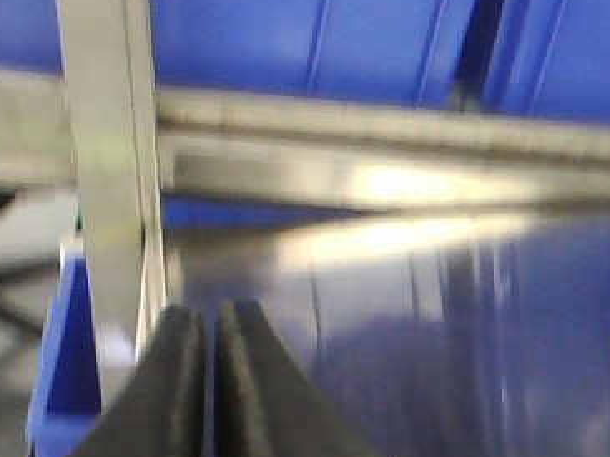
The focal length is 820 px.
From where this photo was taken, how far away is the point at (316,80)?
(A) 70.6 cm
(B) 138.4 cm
A
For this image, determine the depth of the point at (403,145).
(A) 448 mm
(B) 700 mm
B
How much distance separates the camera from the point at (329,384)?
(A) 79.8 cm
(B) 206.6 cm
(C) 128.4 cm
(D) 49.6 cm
D
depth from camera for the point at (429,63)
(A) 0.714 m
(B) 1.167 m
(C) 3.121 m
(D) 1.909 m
A
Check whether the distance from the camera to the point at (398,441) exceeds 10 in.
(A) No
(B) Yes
B
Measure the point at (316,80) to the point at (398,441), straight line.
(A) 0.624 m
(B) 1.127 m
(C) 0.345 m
C
